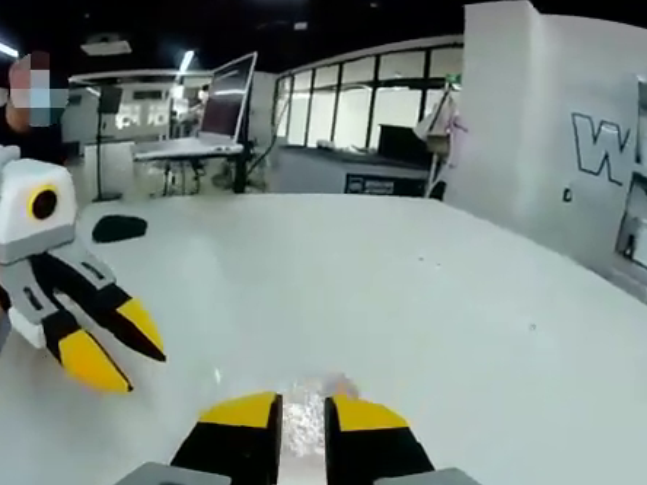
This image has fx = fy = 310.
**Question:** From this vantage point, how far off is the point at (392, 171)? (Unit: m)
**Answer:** 2.578 meters.

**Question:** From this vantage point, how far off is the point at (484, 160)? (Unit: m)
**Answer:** 2.557 meters.

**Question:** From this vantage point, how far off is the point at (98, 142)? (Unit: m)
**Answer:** 2.788 meters.

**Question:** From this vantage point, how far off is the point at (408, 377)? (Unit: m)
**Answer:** 0.252 meters.

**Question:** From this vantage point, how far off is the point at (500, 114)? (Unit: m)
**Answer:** 2.356 meters.

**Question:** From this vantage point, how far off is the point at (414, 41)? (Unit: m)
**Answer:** 3.370 meters.

